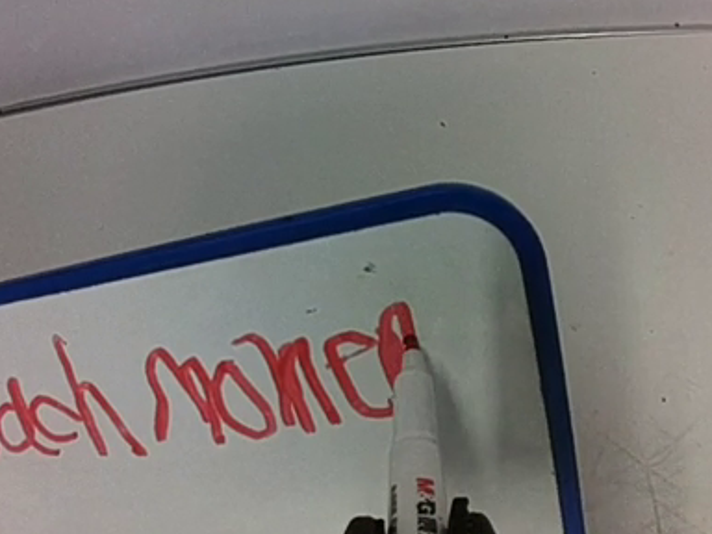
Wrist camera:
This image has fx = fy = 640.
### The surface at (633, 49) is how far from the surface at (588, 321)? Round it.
~25 cm

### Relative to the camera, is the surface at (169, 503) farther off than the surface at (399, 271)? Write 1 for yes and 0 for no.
1

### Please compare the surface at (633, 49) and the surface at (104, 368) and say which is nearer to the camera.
the surface at (104, 368)

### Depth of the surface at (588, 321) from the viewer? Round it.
~32 cm

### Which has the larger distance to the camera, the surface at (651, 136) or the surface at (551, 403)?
the surface at (651, 136)

